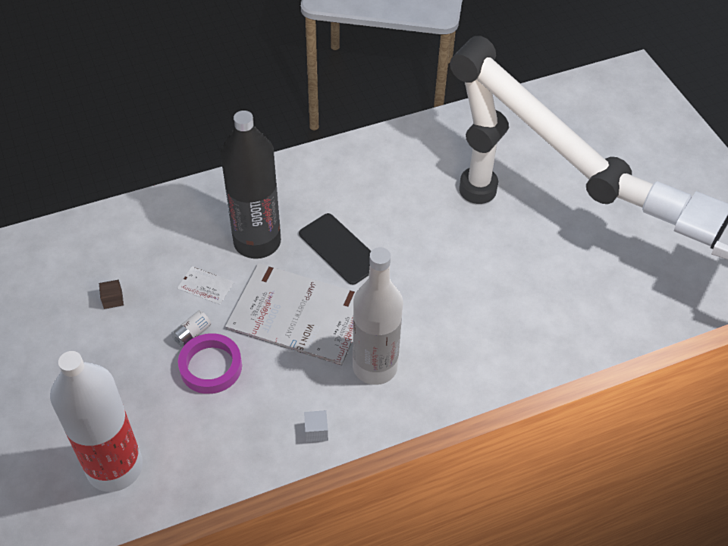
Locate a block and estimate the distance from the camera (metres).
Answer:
(316, 426), 1.556 metres

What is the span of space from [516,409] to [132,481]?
2.598 ft

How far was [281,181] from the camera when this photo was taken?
6.263 feet

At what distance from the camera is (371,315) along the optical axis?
4.888 feet

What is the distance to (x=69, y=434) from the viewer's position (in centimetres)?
138.7

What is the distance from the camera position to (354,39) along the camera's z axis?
3.356 m

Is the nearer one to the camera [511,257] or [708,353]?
[708,353]

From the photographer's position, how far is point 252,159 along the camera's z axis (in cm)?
160.4

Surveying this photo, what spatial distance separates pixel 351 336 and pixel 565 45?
2.009 metres

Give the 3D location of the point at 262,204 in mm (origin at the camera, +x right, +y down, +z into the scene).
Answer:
(-173, -116, 1683)

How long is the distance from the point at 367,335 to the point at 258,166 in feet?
1.089

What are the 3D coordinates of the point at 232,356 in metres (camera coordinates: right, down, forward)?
(-0.219, 0.138, 1.651)

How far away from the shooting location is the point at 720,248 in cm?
152.8

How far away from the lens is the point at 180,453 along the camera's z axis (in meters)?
1.564

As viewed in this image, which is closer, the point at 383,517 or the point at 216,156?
the point at 383,517

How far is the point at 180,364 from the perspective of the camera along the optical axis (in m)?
1.633

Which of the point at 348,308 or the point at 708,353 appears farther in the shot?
the point at 348,308

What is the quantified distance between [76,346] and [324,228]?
487 millimetres
